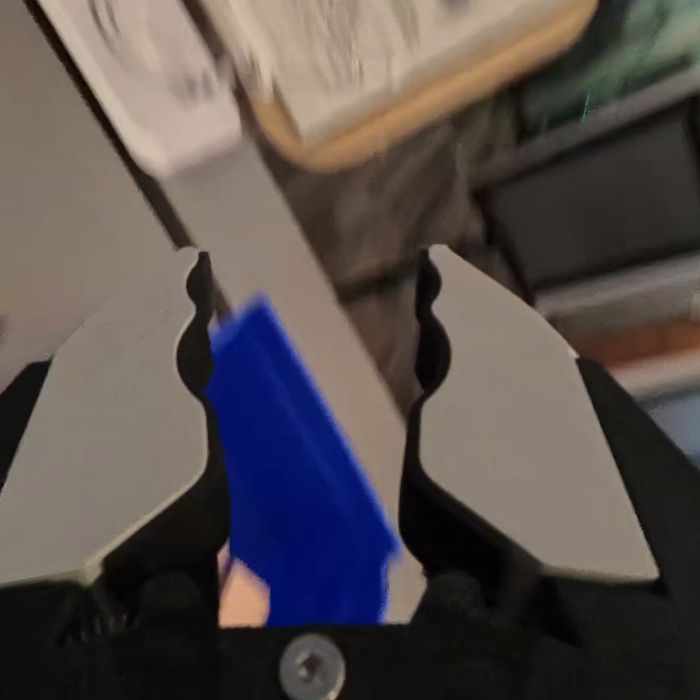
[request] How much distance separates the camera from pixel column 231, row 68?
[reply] 0.459 meters
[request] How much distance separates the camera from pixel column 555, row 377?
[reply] 0.093 meters
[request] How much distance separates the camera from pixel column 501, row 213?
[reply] 0.855 meters
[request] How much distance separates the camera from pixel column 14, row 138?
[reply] 0.333 meters
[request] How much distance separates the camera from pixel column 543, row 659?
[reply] 0.056 meters
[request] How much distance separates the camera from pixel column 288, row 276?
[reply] 0.556 meters
